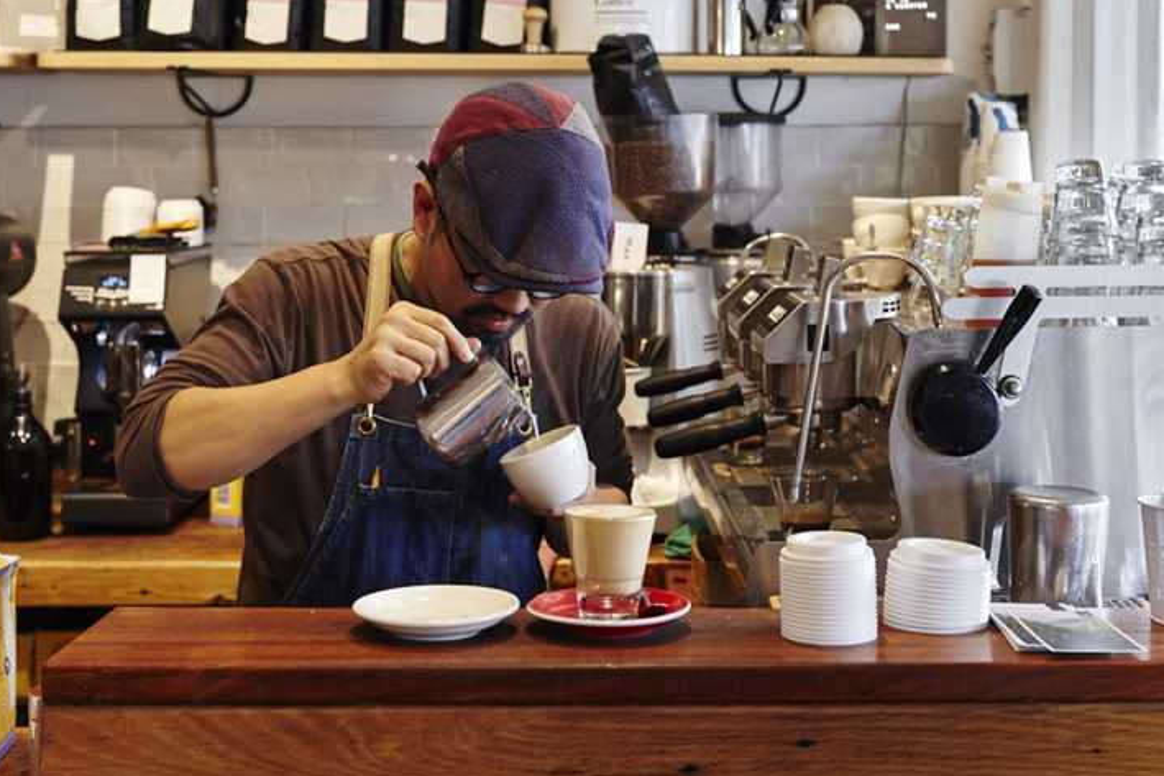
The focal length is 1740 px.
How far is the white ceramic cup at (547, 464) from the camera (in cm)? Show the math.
Opposite edges: (507, 479), (586, 443)
Actual size ≈ 10.1 cm
Size in the image = √((586 - 507)² + (479 - 443)²) = 87 px
Distance from the camera = focal length × actual size / size in the image = 1740 × 10.1 / 87 = 202.0 cm
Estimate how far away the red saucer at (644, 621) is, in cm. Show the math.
Opposite edges: (525, 611), (691, 608)
Actual size ≈ 17.4 cm
Size in the image = √((691 - 525)² + (611 - 608)²) = 166 px
Distance from the camera = focal length × actual size / size in the image = 1740 × 17.4 / 166 = 182.4 cm
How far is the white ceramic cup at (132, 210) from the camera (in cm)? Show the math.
Opposite edges: (129, 186), (129, 236)
Actual size ≈ 10.9 cm
Size in the image = 236 - 186 = 50 px
Distance from the camera = focal length × actual size / size in the image = 1740 × 10.9 / 50 = 379.3 cm
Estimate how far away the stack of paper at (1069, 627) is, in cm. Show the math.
Opposite edges: (995, 627), (1145, 637)
Actual size ≈ 15.6 cm
Size in the image = √((1145 - 995)² + (637 - 627)²) = 150 px
Distance from the camera = focal length × actual size / size in the image = 1740 × 15.6 / 150 = 181.0 cm
